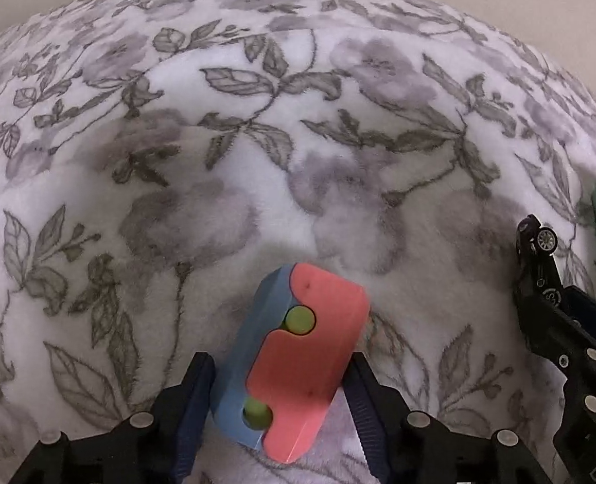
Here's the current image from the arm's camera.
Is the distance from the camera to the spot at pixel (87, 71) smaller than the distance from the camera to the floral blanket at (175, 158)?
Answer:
no
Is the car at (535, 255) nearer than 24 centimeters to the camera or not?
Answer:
yes
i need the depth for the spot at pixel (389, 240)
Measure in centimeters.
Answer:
14.0
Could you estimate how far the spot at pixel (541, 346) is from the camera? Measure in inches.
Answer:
4.0
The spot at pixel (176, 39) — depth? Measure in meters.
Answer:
0.197
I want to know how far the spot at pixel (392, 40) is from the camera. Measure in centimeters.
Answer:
19.7
